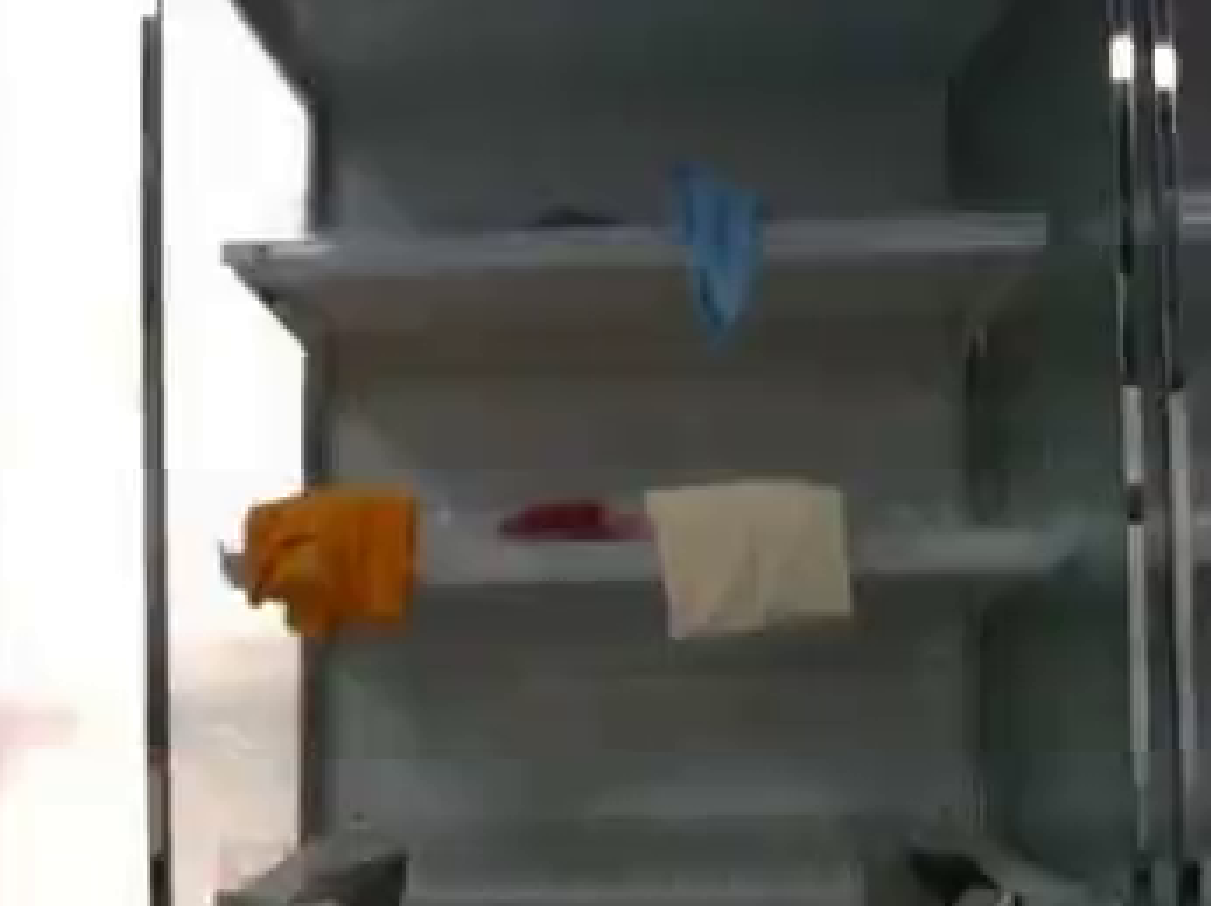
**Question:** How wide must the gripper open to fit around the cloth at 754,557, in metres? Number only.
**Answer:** 0.19

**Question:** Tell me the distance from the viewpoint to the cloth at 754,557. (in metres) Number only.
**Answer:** 1.19

